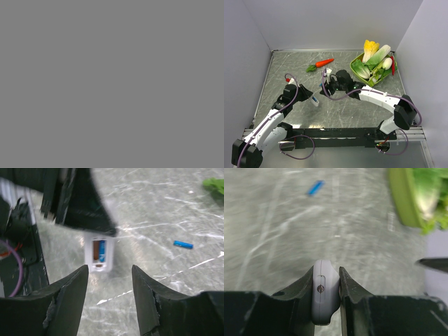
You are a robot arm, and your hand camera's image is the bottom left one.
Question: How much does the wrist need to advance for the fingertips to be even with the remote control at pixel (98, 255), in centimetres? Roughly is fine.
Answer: 6 centimetres

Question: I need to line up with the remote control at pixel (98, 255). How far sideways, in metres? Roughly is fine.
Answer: left: 0.02 metres

